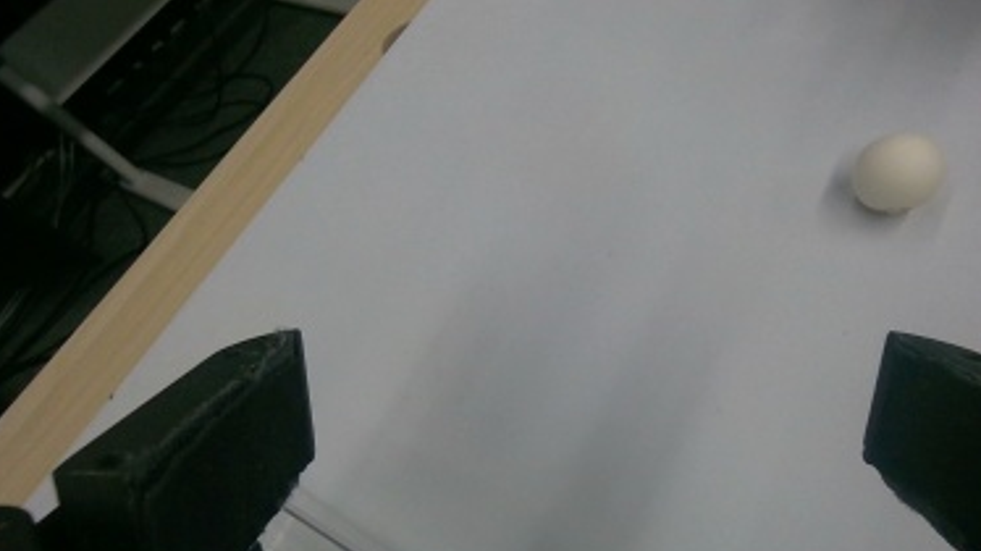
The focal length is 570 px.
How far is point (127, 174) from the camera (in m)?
1.420
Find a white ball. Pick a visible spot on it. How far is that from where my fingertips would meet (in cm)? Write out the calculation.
Where the fingertips would meet: pixel (589, 345), depth ≈ 11.2 cm
White ball: pixel (898, 174), depth ≈ 27.0 cm
Forward = object depth − fingertip depth = 27.0 − 11.2 = 15.8 cm
Right of the fingertips ≈ 16.3 cm
Down from the fingertips ≈ -7.2 cm
Straight-line distance = √(forward² + right² + down²) = √(15.8² + 16.3² + (-7.2)²) = 23.8 cm
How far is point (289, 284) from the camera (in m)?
0.360
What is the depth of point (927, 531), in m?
0.230
